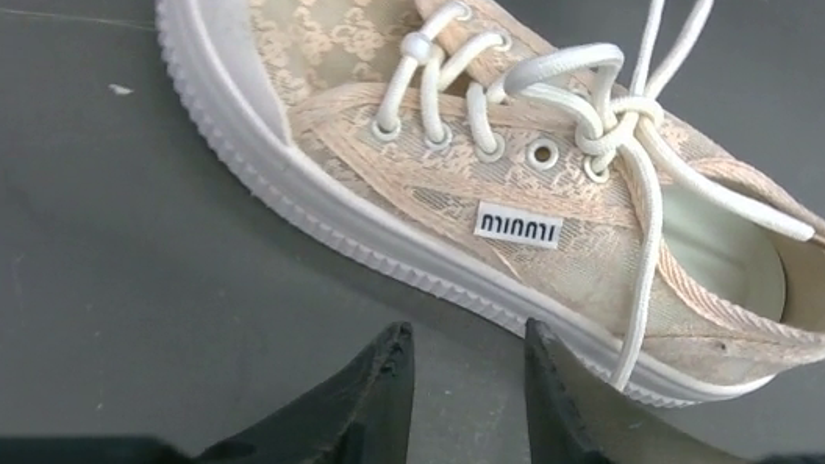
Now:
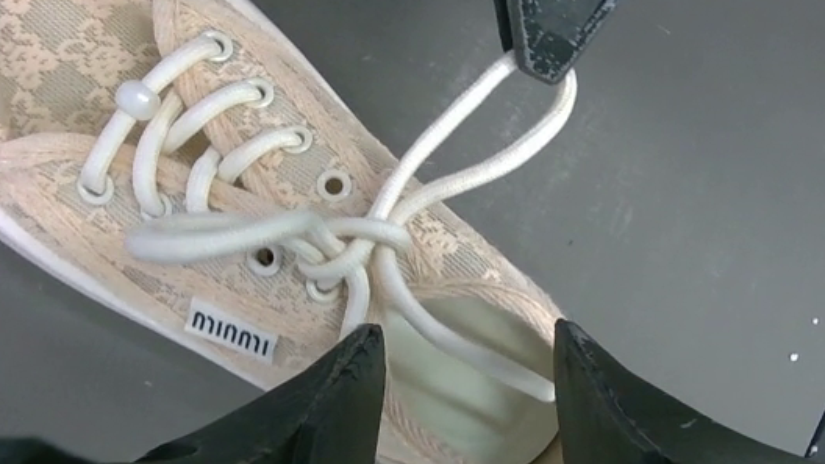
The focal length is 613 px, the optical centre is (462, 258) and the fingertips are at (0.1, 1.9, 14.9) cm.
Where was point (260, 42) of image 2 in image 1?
[487, 7]
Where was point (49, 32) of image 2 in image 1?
[326, 19]
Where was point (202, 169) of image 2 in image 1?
[477, 93]
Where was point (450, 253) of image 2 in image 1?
[684, 141]
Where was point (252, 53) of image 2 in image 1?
[486, 14]
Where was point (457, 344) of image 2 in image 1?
[730, 198]
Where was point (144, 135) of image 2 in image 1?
[425, 75]
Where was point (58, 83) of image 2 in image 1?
[332, 61]
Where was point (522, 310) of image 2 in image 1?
[755, 179]
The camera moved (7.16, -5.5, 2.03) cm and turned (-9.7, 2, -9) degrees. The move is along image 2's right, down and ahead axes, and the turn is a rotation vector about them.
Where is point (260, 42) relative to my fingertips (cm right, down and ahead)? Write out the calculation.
Same point in image 1: (487, 7)
Lens distortion: small
With the camera's turn undone = (487, 7) rotated by (9.7, -2, 9) degrees = (518, -117)
Parallax in x = 518 − 260 = 258 px
Pixels from centre = 518 − 462 = 56 px
Depth = (focal length × move right − pixels from centre × move ahead) / parallax = (613 × 7.16 − 56 × 2.03) / 258 = (4389.08 − 113.68) / 258 = 4275.4 / 258 = 16.6 cm
Right of the camera = (x − centre x) × depth / focal length = (260 − 462) × 16.6 / 613 = -5.5 cm
Down from the camera = (y − centre y) × depth / focal length = (42 − 258) × 16.6 / 613 = -5.8 cm
Offset = (right, down, depth) − fingertips = (-5.5, -5.8, 16.6) − (0.1, 1.9, 14.9) = (-5.6, -7.7, 1.7) cm
Between the fingers? no
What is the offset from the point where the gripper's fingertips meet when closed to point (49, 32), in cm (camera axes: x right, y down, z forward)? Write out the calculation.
Same point in image 1: (326, 19)
Lens distortion: small
With the camera's turn undone = (326, 19) rotated by (9.7, -2, 9) degrees = (342, -135)
Parallax in x = 342 − 49 = 293 px
Pixels from centre = 342 − 462 = -120 px
Depth = (focal length × move right − pixels from centre × move ahead) / parallax = (613 × 7.16 − (-120) × 2.03) / 293 = (4389.08 − (-243.6)) / 293 = 4632.68 / 293 = 15.8 cm
Right of the camera ≈ -10.8 cm
Down from the camera ≈ -5.9 cm
Offset = (right, down, depth) − fingertips = (-10.8, -5.9, 15.8) − (0.1, 1.9, 14.9) = (-10.9, -7.8, 0.9) cm
Between the fingers? no
